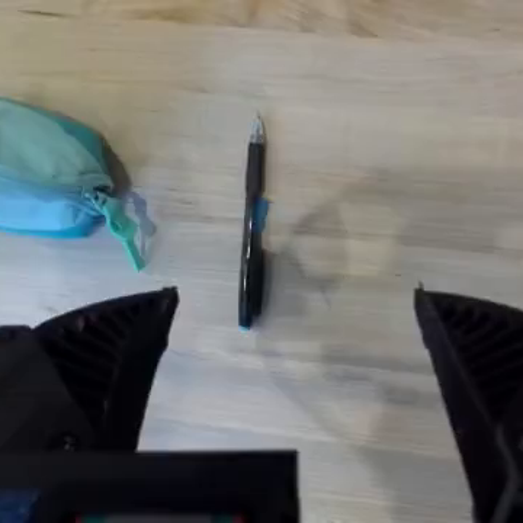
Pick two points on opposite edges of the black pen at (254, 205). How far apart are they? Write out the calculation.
True size ≈ 14.7 cm
Endpoints: (250, 327), (258, 115)
Size in pixels = √((258 - 250)² + (327 - 115)²) = 212 px
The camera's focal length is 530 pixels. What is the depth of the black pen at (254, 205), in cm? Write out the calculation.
Distance from the camera = focal length · true size / size in pixels = 530 · 14.7 / 212 = 36.8 cm
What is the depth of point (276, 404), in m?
0.38
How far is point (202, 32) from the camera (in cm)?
36.9
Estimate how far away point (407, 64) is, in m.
0.36
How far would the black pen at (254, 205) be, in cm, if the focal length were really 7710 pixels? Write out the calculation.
Distance from the camera = focal length · true size / size in pixels = 7710 · 14.7 / 212 = 534.6 cm
